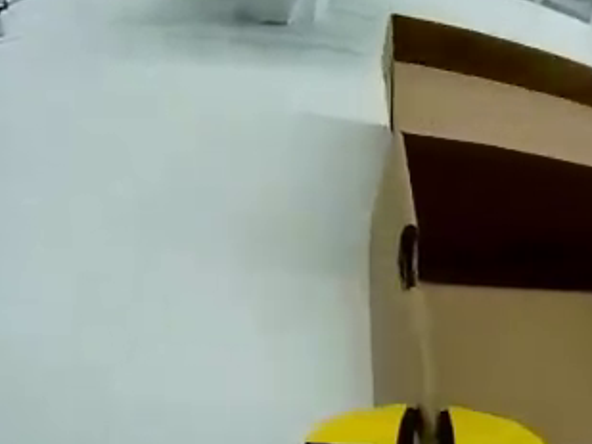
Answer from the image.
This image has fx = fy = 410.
The distance from the camera to the point at <426, 90> is 10 inches.
The z-distance from the camera to the point at <278, 205> is 11 inches.
The offset in depth of the point at <221, 67> relative to the point at <433, 289> is 7 inches.
In this image, the depth of the point at <317, 222> is roughly 11 inches.
The vector from the point at <317, 222> to the point at <433, 289> has a length of 4 inches.
